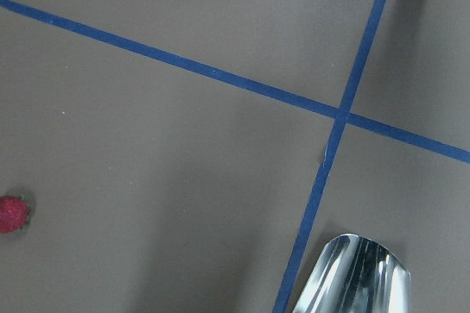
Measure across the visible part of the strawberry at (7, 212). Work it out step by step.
Real span: about 3.0 cm
Endpoints: (1, 197), (14, 230)
Apparent span = sqrt((14 - 1)^2 + (230 - 197)^2) = 35 px
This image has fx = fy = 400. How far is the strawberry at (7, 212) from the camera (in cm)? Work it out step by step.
Depth = focal length * real span / apparent span = 400 * 3.0 / 35 = 34.3 cm
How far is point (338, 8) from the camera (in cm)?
37.1
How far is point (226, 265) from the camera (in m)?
0.340
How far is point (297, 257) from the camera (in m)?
0.339
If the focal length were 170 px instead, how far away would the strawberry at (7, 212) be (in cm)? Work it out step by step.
Depth = focal length * real span / apparent span = 170 * 3.0 / 35 = 14.6 cm
